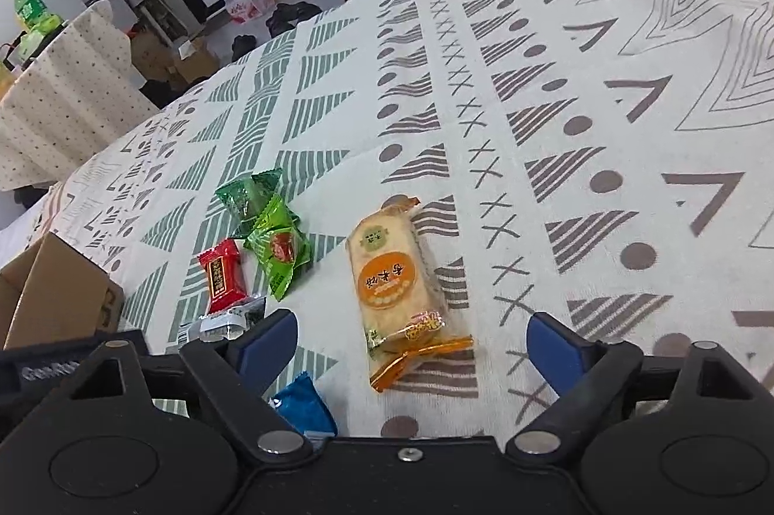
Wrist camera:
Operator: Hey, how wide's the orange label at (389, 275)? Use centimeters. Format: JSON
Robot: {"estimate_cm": 3.1}
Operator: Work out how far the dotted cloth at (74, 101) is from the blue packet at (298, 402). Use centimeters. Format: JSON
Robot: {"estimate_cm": 97.7}
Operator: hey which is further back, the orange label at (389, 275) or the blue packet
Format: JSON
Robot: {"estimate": "orange label"}
